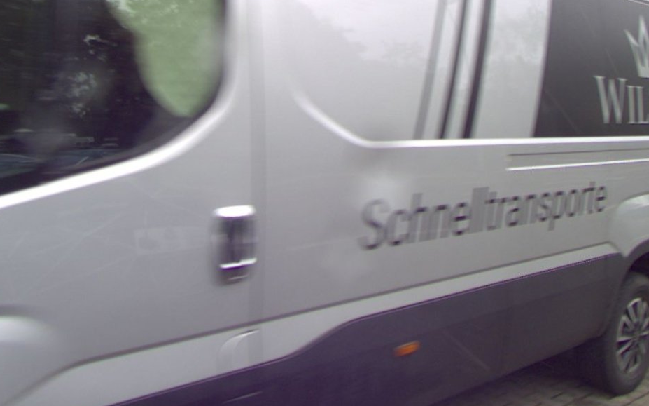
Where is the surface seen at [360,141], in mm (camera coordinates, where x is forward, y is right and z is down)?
(2464, 124, -209)

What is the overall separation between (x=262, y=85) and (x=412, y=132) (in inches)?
29.6

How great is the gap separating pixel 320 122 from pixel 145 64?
0.68 meters

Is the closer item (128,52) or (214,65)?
(128,52)

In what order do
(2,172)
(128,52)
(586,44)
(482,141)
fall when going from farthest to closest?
1. (586,44)
2. (482,141)
3. (128,52)
4. (2,172)

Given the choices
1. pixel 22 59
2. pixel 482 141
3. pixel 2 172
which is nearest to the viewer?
pixel 2 172

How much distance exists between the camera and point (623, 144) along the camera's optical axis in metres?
3.84

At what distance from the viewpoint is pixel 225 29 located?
6.87 ft

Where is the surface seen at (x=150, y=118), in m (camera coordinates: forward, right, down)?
(1.91, -0.49, -0.23)

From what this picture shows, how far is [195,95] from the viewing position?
6.73 feet

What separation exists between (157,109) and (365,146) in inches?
32.3

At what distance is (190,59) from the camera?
198 centimetres

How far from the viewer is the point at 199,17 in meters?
2.04

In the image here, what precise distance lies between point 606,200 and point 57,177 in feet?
9.83

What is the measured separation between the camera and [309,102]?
2314mm

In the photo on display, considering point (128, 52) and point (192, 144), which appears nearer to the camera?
point (128, 52)

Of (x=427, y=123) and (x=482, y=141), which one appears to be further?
(x=482, y=141)

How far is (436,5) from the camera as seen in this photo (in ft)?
9.08

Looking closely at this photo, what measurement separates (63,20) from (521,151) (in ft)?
7.05

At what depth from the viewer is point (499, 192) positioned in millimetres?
3075

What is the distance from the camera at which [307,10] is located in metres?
2.33

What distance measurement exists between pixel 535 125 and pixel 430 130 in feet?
2.40

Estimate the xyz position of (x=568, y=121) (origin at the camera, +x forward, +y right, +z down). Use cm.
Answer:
(346, 119, -39)
